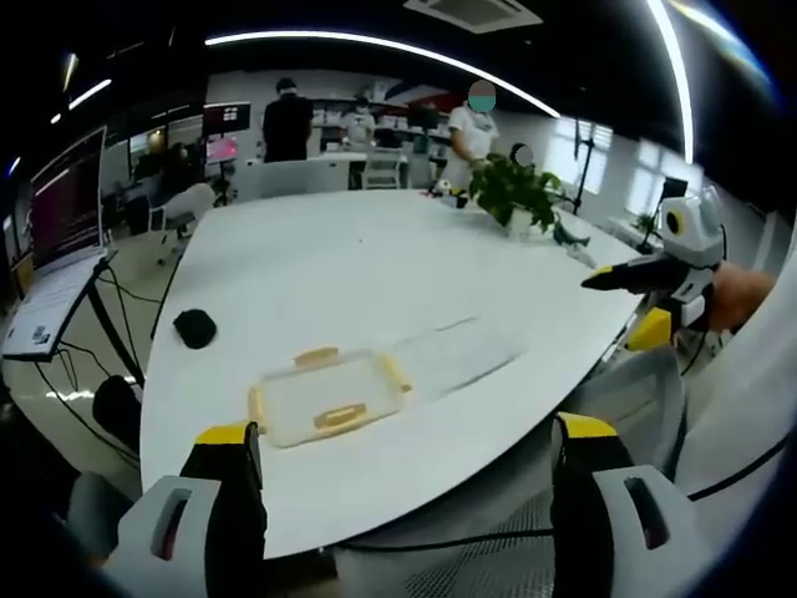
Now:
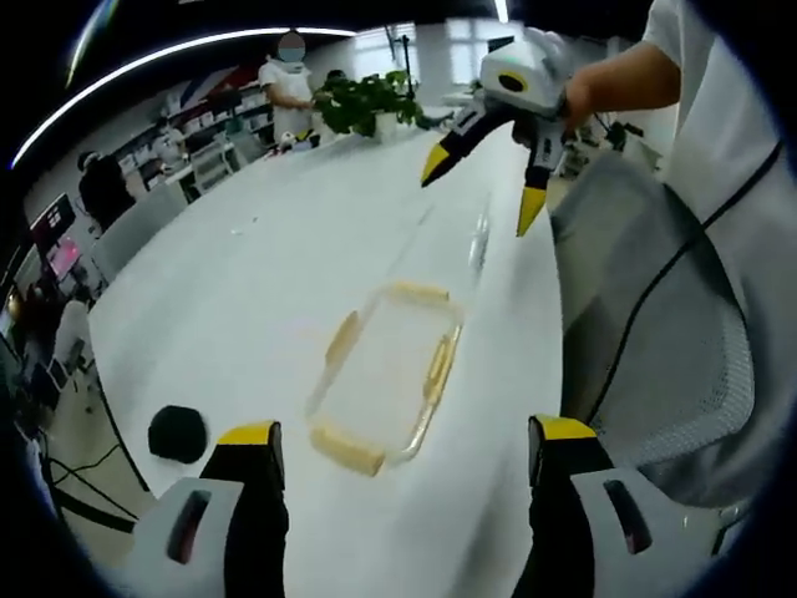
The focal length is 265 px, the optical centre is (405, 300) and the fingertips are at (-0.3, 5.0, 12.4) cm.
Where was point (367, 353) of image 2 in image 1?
[322, 378]
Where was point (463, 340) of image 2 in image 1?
[382, 422]
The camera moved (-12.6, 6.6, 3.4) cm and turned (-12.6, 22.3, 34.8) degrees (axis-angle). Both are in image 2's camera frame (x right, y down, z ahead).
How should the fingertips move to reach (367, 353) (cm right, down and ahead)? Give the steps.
In image 1: (322, 378)
Lens distortion: small
Without the rotation = (322, 378) rotated by (12.6, -22.3, -34.8) degrees = (258, 398)
Disparity in x = 258 - 367 = -109 px
Pixels from centre = 258 - 405 = -147 px
Depth = (focal length × move right - pixels from centre × move ahead) / disparity = (265 × (-12.6) - (-147) × 3.4) / (-109) = (-3339 - (-499.8)) / (-109) = -2839.2 / (-109) = 26.0 cm
Right of the camera = (x - centre x) × depth / focal length = (367 - 405) × 26.0 / 265 = -3.7 cm
Down from the camera = (y - centre y) × depth / focal length = (353 - 300) × 26.0 / 265 = 5.2 cm
From the fingertips = (right, down, depth) - fingertips = (-3.7, 5.2, 26.0) - (-0.3, 5.0, 12.4) = (-3.4, 0.2, 13.6) cm
Between the fingers? no
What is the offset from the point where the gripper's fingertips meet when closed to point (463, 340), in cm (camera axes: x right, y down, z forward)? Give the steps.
In image 1: (382, 422)
Lens distortion: small
Without the rotation = (382, 422) rotated by (12.6, -22.3, -34.8) degrees = (341, 386)
Disparity in x = 341 - 463 = -122 px
Pixels from centre = 341 - 405 = -64 px
Depth = (focal length × move right - pixels from centre × move ahead) / disparity = (265 × (-12.6) - (-64) × 3.4) / (-122) = (-3339 - (-217.6)) / (-122) = -3121.4 / (-122) = 25.6 cm
Right of the camera ≈ 5.8 cm
Down from the camera ≈ 4.0 cm
From the fingertips = (right, down, depth) - fingertips = (5.8, 4.0, 25.6) - (-0.3, 5.0, 12.4) = (6.1, -1.0, 13.2) cm
Between the fingers? no
